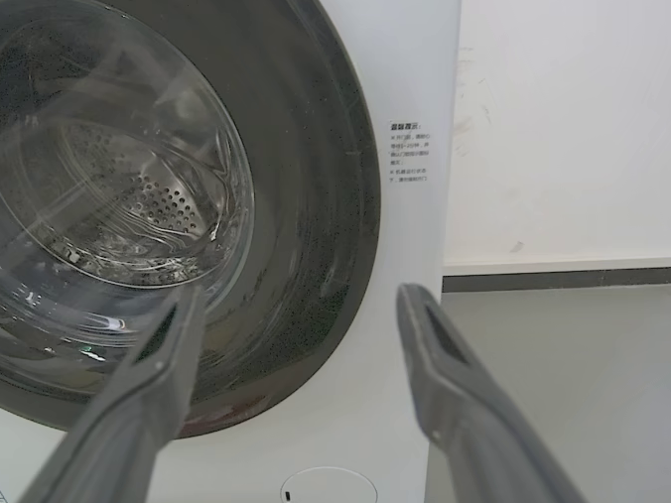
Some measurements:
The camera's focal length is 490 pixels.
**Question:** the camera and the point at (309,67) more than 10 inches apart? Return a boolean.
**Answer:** True

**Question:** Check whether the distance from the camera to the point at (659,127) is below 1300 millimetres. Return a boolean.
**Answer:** True

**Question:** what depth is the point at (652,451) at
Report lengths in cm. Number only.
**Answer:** 67.8

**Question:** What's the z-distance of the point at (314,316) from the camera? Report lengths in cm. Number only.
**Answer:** 39.7

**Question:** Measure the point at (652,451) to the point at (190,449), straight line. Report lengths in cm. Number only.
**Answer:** 61.0

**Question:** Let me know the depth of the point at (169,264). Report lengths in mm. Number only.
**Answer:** 484

